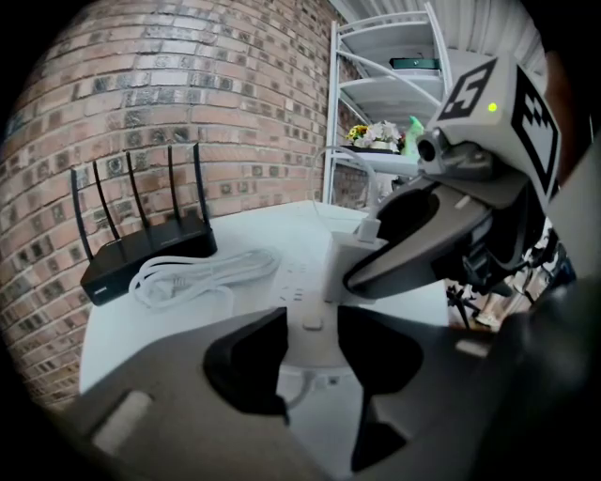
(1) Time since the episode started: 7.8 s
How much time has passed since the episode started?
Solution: 7.8 s
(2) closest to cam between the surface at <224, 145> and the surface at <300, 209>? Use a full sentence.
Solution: Between the surface at <224, 145> and the surface at <300, 209>, the one that comes first in depth is the surface at <224, 145>.
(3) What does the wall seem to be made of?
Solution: It seems to be made of reddish-brown bricks, or a covering that looks like them.
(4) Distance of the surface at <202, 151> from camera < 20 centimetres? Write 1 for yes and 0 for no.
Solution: 0
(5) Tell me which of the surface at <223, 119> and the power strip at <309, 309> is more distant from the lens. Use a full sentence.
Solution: Of the surface at <223, 119> and the power strip at <309, 309>, the more distant from the viewpoint is the surface at <223, 119>.
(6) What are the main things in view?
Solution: Router, coiled cable, power strip, charger, table, shelf, grippers
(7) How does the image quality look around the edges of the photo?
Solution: The edges are dark and distorted, as if taken through a fisheye lens.
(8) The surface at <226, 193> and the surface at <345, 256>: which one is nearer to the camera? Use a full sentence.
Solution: Looking at the surface at <226, 193> and the surface at <345, 256>, the camera sits closer to the surface at <345, 256>.
